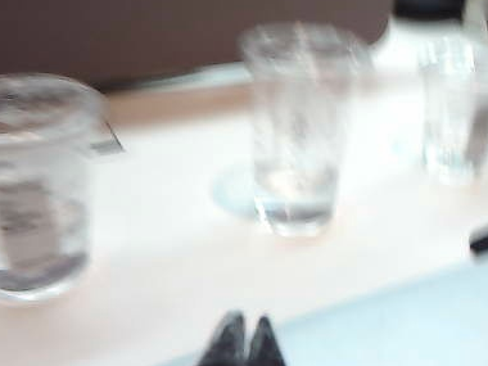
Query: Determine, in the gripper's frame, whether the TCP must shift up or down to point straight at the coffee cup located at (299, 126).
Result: down
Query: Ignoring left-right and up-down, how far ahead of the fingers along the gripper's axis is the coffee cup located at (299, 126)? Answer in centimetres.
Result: about 30.2 centimetres
